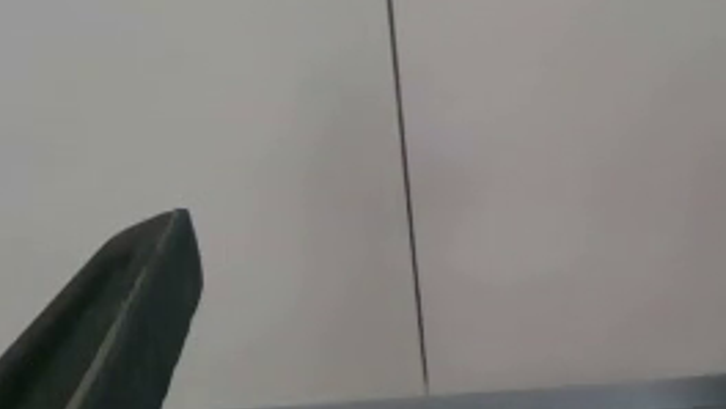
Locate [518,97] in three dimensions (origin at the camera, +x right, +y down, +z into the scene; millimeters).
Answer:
(114, -77, 650)

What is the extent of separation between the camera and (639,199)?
0.70 m

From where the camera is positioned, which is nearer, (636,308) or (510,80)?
(510,80)

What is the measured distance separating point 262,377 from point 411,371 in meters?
0.14

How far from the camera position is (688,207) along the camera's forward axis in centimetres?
70.8

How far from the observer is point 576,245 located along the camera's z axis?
733 mm

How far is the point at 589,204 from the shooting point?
2.321ft

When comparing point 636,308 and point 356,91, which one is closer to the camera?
point 356,91

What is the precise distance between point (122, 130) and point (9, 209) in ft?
0.38

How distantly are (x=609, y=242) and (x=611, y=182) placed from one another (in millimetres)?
62

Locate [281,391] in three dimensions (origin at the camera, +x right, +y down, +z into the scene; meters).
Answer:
(-0.074, 0.175, 0.833)

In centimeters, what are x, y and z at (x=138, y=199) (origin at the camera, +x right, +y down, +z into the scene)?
(-16.6, -0.2, 69.7)

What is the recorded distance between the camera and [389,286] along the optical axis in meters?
0.76

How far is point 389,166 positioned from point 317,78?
0.296 feet

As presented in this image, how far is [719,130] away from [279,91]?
33.0cm

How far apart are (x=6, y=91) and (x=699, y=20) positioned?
47.8 centimetres

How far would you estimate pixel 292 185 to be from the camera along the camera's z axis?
0.69 m

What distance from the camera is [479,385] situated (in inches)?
32.94

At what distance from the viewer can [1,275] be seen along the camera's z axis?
0.74 metres

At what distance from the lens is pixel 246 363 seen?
809 mm
